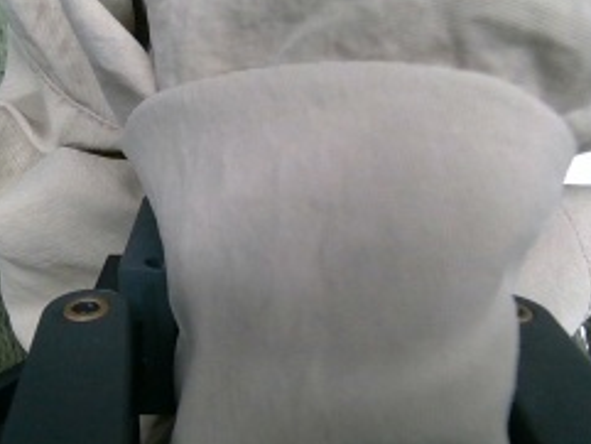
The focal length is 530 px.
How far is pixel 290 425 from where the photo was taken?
61 mm

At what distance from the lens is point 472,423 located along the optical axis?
0.202 ft

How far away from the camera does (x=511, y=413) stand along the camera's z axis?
6.5 cm

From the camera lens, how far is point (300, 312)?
65 mm

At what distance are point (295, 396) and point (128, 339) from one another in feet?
0.08

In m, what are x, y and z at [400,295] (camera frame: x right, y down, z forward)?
(0.012, 0.009, 0.064)

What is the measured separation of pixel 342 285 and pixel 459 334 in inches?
0.59

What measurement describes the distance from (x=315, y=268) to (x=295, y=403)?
0.63 inches

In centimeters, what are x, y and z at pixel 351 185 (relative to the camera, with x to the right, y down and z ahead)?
(0.7, -0.5, 6.8)

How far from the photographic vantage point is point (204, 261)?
0.228 feet

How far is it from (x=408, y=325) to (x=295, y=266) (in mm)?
15

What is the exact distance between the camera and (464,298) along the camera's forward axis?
6.6cm

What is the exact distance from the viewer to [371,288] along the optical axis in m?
0.07

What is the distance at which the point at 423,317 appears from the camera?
6.4 centimetres

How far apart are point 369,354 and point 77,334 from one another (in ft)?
0.13

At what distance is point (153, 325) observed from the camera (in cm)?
8.5

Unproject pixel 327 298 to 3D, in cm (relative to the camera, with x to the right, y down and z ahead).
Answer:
(0.4, 0.9, 6.5)

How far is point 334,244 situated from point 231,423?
25mm
